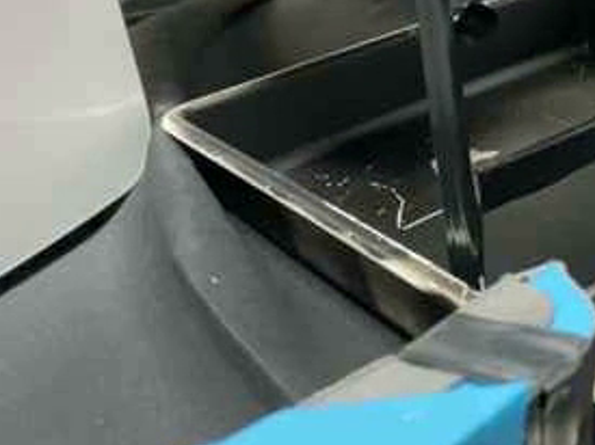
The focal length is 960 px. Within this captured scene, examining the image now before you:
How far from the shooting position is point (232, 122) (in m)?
0.481

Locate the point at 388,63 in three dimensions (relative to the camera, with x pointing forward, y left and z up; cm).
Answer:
(51.4, -4.9, 8.6)

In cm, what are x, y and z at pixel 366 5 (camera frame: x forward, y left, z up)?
(76.7, -5.5, 17.4)

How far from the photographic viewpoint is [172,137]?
1.513ft

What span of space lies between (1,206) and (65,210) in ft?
0.105

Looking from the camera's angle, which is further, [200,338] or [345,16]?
[345,16]

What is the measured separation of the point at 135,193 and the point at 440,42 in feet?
0.793

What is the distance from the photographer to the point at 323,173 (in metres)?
0.487

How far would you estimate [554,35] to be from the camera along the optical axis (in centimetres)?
56.5

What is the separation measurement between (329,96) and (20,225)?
16.3 centimetres

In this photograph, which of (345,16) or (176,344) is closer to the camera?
(176,344)

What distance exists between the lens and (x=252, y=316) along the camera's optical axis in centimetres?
34.7

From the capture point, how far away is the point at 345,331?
358 mm

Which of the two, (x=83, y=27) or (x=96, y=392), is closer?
(x=96, y=392)

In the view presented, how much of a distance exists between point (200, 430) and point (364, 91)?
0.798ft

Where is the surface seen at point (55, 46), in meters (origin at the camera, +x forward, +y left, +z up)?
(0.433, 0.102, 0.076)

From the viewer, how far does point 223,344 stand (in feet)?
1.136

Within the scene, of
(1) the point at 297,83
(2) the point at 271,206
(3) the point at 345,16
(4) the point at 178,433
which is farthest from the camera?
(3) the point at 345,16

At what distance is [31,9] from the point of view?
42.1 centimetres

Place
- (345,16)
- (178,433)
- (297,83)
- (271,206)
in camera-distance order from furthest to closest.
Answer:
(345,16), (297,83), (271,206), (178,433)

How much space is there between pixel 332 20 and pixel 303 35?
1.40 inches

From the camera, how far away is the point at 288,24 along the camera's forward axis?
0.752 meters

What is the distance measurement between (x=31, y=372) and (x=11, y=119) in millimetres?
112
